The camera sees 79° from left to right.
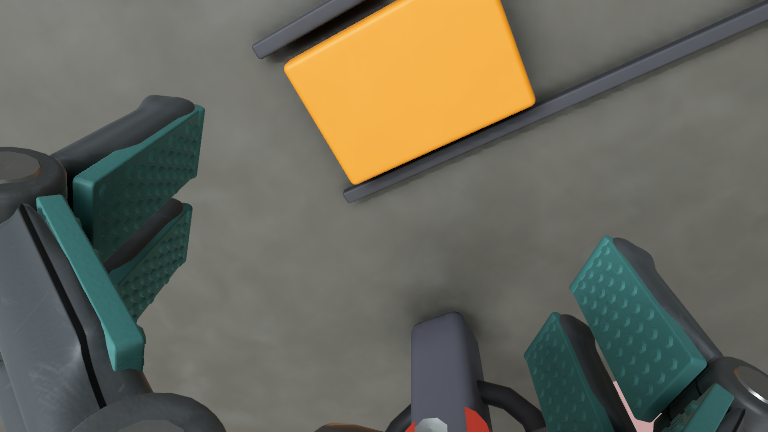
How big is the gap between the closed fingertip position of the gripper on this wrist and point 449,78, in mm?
172

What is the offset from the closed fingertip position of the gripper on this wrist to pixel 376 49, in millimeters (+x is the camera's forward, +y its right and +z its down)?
(134, -5, -106)

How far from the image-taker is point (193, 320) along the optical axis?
42.8 centimetres

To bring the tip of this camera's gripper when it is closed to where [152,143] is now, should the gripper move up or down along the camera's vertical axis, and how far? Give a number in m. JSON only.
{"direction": "up", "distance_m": 0.024}

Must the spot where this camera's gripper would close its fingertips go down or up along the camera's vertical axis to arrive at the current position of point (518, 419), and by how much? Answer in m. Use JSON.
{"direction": "down", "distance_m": 0.129}

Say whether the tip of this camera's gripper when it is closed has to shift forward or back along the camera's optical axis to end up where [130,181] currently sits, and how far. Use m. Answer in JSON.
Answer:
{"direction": "back", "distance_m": 0.045}

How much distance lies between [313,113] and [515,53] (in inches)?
4.96

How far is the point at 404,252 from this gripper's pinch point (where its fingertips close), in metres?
0.244

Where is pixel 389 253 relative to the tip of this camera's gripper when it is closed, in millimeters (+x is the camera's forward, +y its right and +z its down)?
(244, 4, 22)

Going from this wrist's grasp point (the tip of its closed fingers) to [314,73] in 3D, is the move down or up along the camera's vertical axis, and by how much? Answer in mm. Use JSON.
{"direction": "up", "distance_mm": 95}

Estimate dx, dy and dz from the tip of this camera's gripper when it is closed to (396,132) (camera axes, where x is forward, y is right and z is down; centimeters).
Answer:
(15.9, 0.7, -6.2)

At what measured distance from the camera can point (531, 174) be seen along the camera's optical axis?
33.8 centimetres

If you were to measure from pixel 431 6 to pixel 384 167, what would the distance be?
3.99 inches

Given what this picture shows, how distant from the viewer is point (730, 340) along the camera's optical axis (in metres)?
0.407

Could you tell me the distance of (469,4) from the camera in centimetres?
25.5

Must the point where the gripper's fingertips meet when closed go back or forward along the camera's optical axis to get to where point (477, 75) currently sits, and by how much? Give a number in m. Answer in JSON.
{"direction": "forward", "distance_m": 0.139}

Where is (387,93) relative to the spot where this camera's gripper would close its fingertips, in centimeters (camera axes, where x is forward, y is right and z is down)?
(14.7, 0.2, -8.4)

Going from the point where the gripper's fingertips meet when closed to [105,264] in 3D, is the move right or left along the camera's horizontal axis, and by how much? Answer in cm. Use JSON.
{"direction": "left", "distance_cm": 6.2}

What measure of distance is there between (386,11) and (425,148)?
85mm

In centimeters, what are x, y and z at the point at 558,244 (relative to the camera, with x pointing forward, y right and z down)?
(36.7, 13.8, 2.3)
